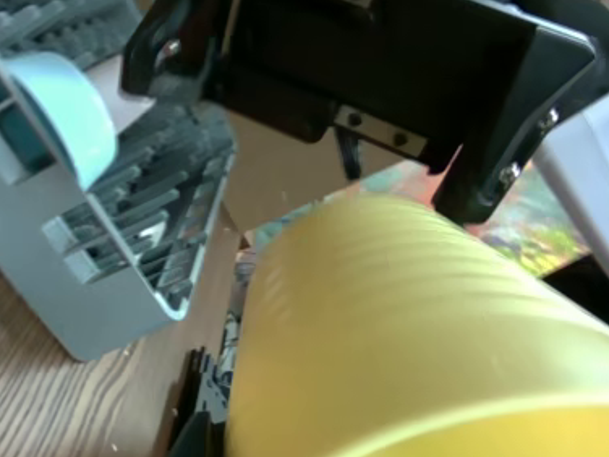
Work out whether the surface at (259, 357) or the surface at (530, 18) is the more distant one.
surface at (530, 18)
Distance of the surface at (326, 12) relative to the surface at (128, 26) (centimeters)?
62.1
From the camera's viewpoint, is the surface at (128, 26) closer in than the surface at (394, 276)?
nope
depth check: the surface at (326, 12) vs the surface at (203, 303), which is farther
surface at (203, 303)
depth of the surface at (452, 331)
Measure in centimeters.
6.5
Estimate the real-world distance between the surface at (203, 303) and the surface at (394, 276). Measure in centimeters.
67.3
